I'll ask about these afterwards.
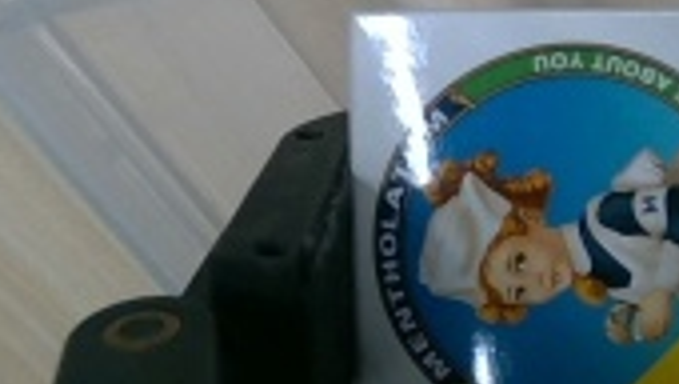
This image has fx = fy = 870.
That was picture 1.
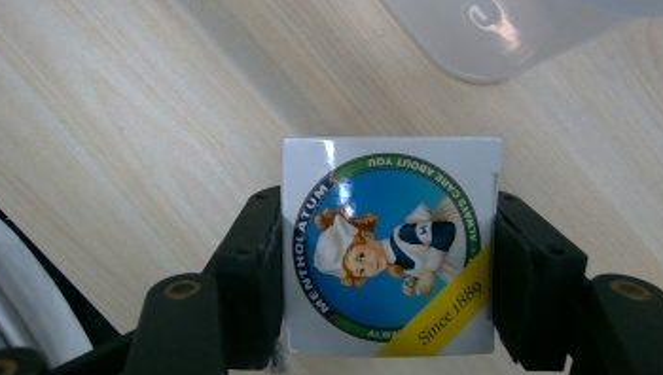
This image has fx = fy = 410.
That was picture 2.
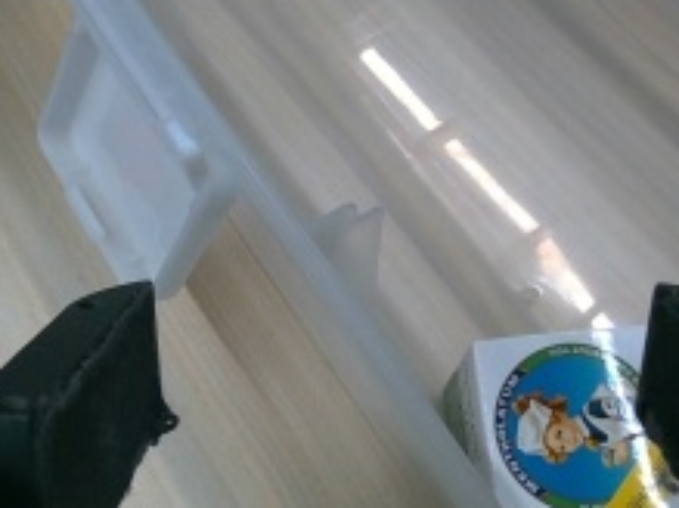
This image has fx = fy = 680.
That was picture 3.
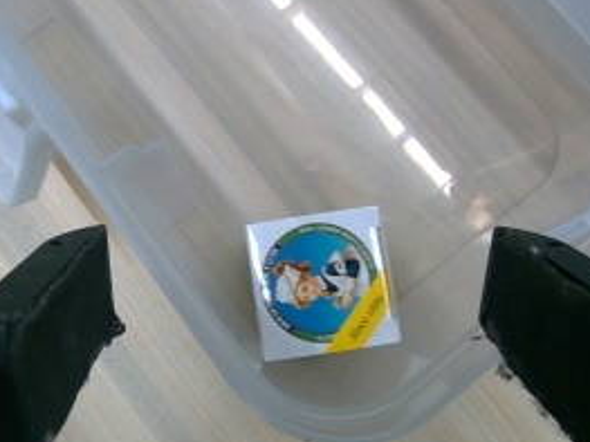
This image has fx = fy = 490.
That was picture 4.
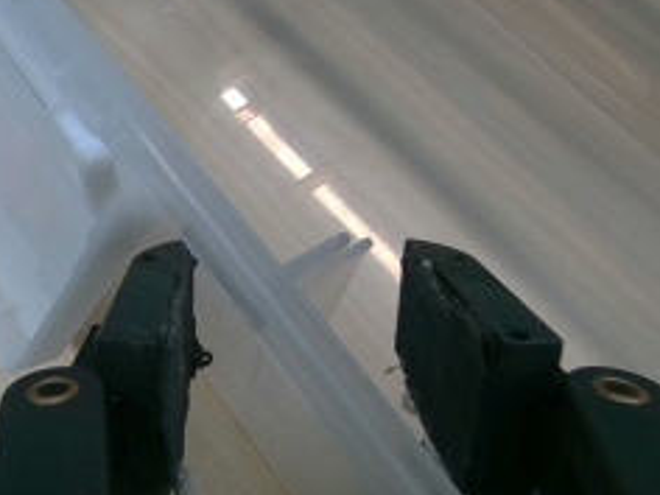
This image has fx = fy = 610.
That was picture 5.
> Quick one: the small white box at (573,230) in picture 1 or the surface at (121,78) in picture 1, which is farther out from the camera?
surface at (121,78) in picture 1
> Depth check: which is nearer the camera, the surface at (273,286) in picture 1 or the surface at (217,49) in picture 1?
surface at (273,286) in picture 1
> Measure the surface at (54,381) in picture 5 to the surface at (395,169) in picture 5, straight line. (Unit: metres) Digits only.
0.162
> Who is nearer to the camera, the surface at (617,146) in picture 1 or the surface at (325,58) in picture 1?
surface at (617,146) in picture 1
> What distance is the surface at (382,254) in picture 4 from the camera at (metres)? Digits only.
0.160
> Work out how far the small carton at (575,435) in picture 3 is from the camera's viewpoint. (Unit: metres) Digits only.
0.146
